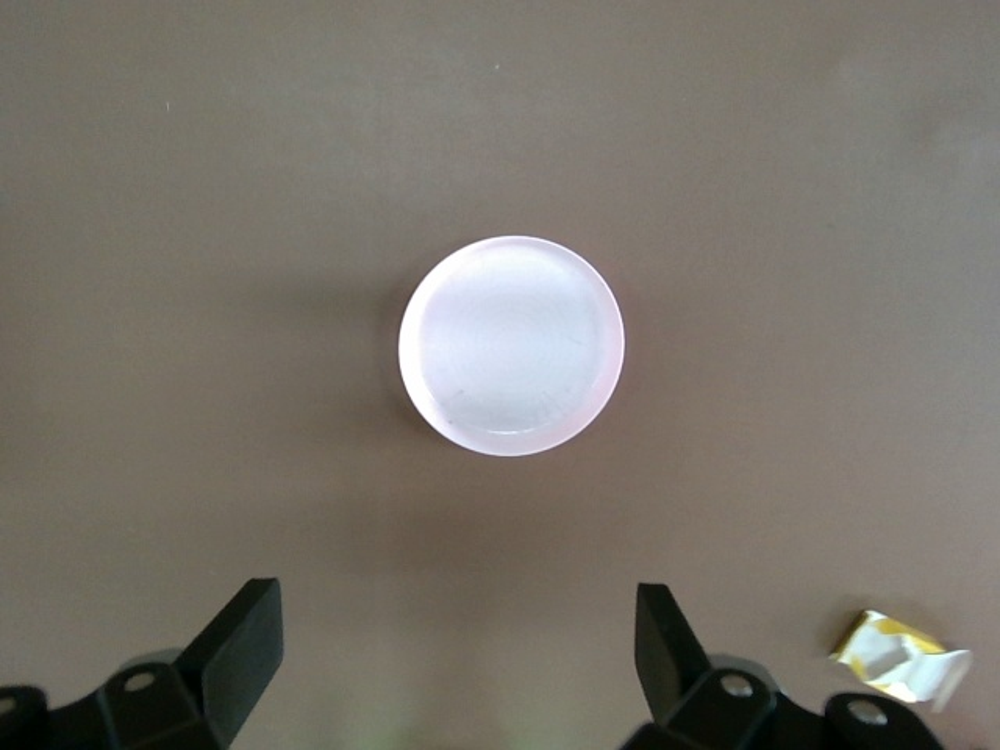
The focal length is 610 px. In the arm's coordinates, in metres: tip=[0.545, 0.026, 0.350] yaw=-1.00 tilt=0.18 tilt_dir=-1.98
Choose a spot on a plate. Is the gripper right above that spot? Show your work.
Plate: pixel (511, 335)
Spot straight below the gripper: (444, 340)
Gap right in the picture ≈ 0.057 m
Gap up in the picture ≈ 0.003 m
Picture right, in the arm's axes = (cos(yaw), sin(yaw)) = (cos(-1.00), sin(-1.00)) = (0.540, -0.841)
Picture up, in the arm's axes = (-sin(yaw), cos(yaw)) = (0.841, 0.540)
Move = gap right * picture right + gap up * picture up = 0.057 * (0.540, -0.841) + 0.003 * (0.841, 0.540) = (0.033, -0.046) m
Goal = tip + move = (0.545, 0.026) + (0.033, -0.046) = (0.578, -0.020) m
Distance to move = sqrt(0.033^2 + (-0.046)^2) = 0.057 m
Lined up (within 0.02 m)? 0.057 >= 0.02, so no
